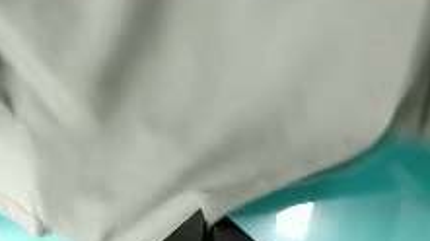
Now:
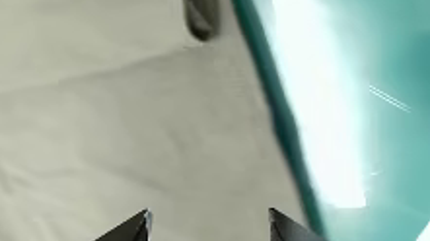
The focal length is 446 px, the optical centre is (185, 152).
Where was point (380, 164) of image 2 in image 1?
out of view
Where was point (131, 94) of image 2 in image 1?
out of view
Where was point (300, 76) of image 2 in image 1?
out of view
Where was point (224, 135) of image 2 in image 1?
out of view
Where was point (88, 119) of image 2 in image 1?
out of view
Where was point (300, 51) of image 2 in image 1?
out of view
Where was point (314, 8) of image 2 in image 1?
out of view
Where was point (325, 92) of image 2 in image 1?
out of view
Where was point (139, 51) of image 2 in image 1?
out of view
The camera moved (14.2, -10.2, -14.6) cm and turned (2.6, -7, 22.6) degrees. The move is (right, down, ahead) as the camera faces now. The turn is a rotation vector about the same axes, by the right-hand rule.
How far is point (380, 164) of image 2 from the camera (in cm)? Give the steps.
Match in image 1: out of view, so can't triangulate
Estimated depth ~ 24.8 cm
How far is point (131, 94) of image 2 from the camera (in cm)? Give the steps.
Match in image 1: out of view, so can't triangulate
Estimated depth ~ 33.4 cm
